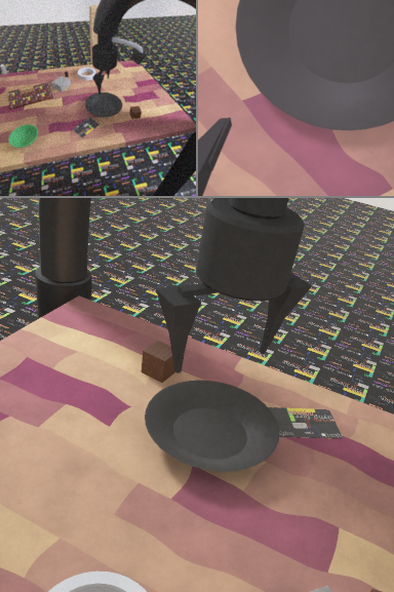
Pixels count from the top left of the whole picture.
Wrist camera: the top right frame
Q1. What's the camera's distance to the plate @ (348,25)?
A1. 24.2 centimeters

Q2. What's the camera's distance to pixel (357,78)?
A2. 26.5 centimeters

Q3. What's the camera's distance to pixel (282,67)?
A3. 26.0 centimeters

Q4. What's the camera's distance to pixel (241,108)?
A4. 29.9 centimeters

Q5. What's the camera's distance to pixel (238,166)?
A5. 33.7 centimeters

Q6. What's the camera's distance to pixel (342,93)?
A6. 26.9 centimeters

